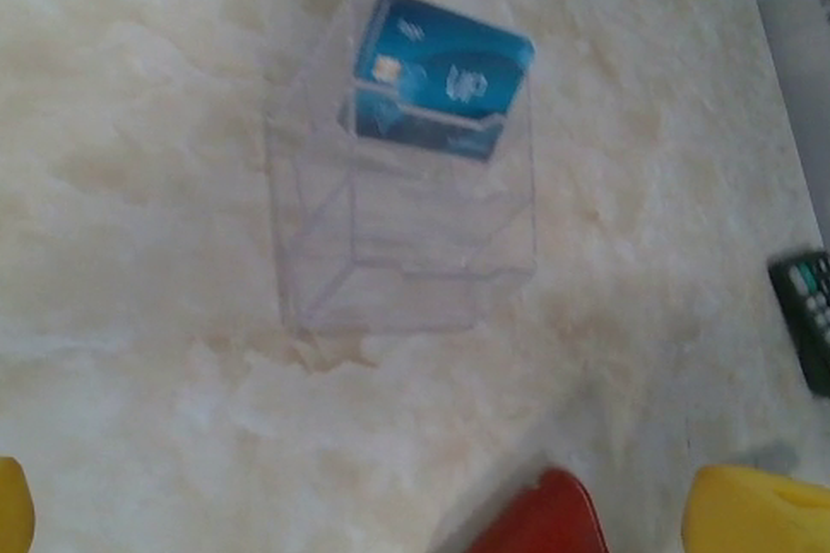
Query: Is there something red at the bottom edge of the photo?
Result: Yes, there is.
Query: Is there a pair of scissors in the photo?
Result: No, there are no scissors in view.
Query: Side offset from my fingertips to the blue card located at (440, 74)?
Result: 3 centimeters to the right.
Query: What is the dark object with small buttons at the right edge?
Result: A remote control
